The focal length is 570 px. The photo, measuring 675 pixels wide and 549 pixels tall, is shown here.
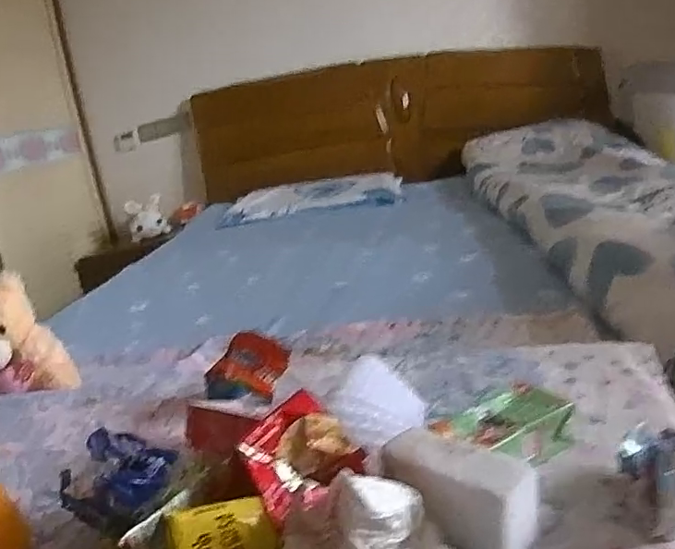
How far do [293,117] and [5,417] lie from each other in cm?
205.3

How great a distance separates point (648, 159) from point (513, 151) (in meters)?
0.550

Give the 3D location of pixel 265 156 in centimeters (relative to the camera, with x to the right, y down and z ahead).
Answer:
(-29.4, -51.6, 241.5)

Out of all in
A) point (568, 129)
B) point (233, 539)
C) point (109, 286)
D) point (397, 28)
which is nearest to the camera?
point (233, 539)

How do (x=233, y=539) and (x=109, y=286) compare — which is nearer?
(x=233, y=539)

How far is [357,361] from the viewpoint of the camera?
319mm

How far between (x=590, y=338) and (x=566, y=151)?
135.9cm

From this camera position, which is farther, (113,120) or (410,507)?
(113,120)

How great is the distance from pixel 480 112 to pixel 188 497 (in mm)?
2239

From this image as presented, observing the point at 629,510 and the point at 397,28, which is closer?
the point at 629,510

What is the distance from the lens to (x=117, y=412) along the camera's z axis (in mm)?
439

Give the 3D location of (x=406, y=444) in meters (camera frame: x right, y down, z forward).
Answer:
(0.033, 0.078, 0.256)

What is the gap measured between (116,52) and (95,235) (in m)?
0.889

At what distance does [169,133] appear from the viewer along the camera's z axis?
2.469m

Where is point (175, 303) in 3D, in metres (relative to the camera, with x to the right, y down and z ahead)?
(-0.325, 0.052, 1.124)

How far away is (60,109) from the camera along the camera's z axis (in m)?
2.356

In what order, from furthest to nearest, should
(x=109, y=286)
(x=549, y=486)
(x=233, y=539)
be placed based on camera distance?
(x=109, y=286), (x=549, y=486), (x=233, y=539)

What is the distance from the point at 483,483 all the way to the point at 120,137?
2.621 metres

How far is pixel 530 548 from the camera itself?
0.745 feet

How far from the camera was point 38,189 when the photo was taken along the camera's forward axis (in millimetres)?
2139

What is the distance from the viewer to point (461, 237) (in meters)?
1.262

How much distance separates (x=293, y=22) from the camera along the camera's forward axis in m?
2.273

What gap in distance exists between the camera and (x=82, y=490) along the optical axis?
10.29 inches
